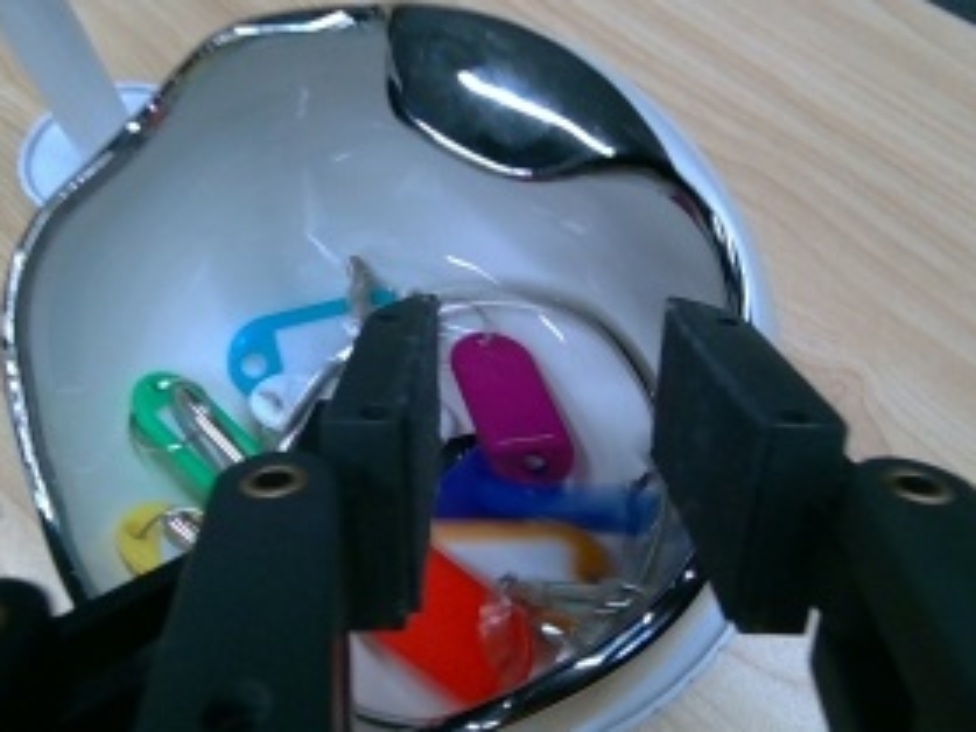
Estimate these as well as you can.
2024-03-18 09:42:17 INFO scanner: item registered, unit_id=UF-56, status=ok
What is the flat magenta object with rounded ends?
A plastic key tag
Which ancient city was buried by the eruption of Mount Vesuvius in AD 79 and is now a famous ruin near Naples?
Pompeii
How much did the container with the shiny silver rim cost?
Can't tell from the photo
the key tags located at 508,408 how wide
19 mm
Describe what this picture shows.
A black two-fingered gripper reaches over a white bowl-like container with a shiny silver rim, holding colourful plastic tags, on a light wooden surface.
Determine the length of the key tags located at 508,408.
37 mm
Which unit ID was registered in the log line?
UF-56
